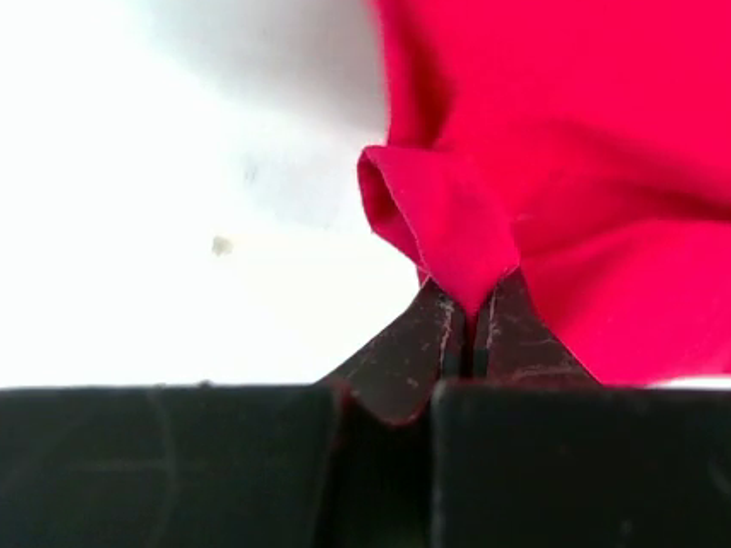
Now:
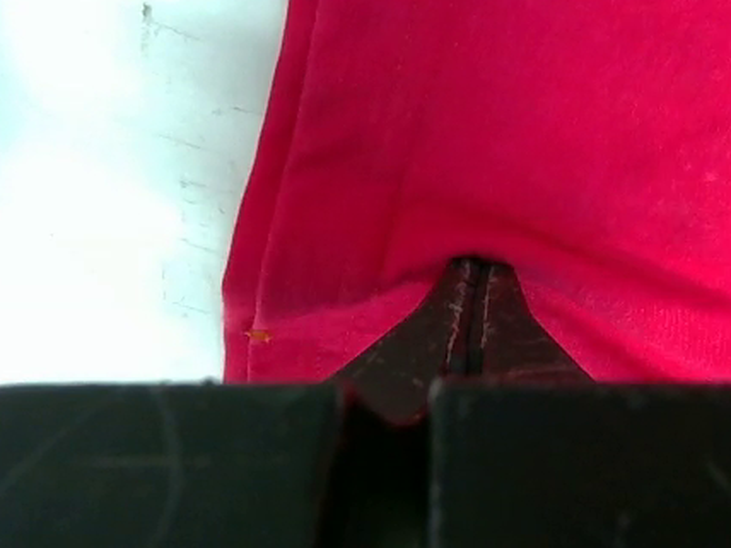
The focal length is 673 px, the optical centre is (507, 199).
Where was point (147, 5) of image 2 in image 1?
out of view
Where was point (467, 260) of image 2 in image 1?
moved
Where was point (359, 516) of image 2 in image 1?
on the gripper
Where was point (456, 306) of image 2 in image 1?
on the gripper
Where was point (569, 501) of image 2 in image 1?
on the gripper
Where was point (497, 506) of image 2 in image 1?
on the gripper
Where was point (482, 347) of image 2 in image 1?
on the gripper
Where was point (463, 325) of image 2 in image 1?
on the gripper
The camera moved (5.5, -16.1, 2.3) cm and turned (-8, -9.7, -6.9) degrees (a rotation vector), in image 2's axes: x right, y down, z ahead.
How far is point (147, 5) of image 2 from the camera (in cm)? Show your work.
In image 1: out of view, so can't triangulate
Estimated depth ~ 12.5 cm
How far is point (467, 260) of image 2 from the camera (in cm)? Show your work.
In image 1: it moved, so can't triangulate
Estimated depth ~ 14.2 cm
